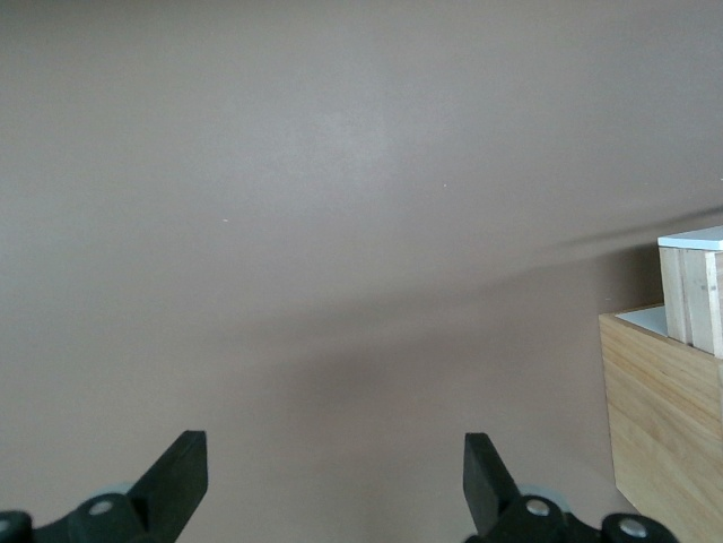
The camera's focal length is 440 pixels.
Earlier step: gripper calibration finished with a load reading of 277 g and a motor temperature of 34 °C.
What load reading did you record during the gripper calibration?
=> 277 g
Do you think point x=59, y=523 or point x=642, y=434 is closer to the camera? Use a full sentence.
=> Of point x=59, y=523 and point x=642, y=434, the camera is closer to point x=59, y=523.
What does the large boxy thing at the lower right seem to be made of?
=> It seems to be made of light-coloured wood or a wood-look board.
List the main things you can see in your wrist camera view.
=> Gripper fingers, plain greyish surface, wooden box-like pieces
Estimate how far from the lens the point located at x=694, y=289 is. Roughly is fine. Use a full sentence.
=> The camera depth at the point located at x=694, y=289 is 42 centimetres.
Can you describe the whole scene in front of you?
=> My two black gripper fingers reach in from the bottom of the view, with nothing held between them. Most of the view is a plain, greyish surface with soft shadows. At the right edge is a light wooden box-like structure, with a smaller white-topped piece above it.
